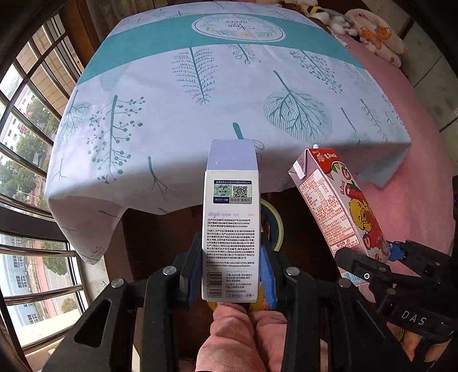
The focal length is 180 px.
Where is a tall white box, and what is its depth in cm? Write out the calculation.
Location: (231, 229)
Opposite edges: (202, 220), (259, 221)
Size in pixels = √((259 - 202)² + (221 - 220)²) = 57 px
Physical size ≈ 3.5 cm
Depth = focal length · physical size / size in pixels = 180 · 3.5 / 57 = 11.1 cm
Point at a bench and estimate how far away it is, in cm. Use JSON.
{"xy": [200, 114], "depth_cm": 17.1}
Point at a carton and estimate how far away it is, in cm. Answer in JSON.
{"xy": [338, 209], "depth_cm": 13.3}
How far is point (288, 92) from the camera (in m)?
0.193
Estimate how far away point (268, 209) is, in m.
0.599
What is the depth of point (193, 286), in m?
0.073
